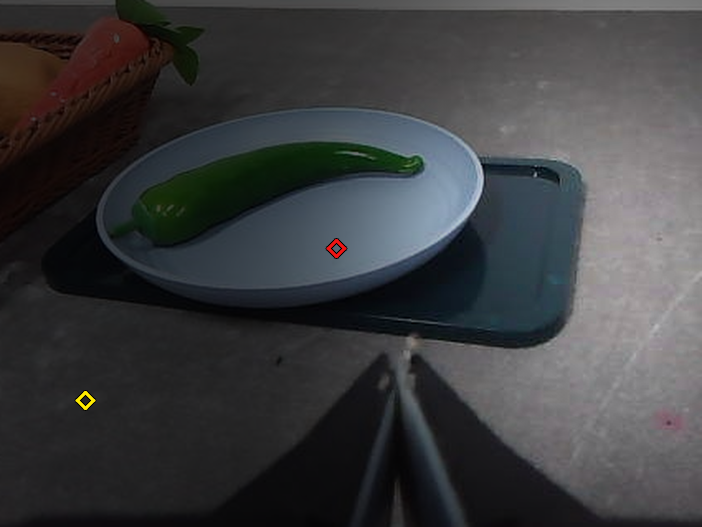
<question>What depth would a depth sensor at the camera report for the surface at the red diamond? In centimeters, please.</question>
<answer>37.6 centimetres from the camera.</answer>
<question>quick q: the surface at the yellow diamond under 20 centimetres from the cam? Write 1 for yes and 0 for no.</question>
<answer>0</answer>
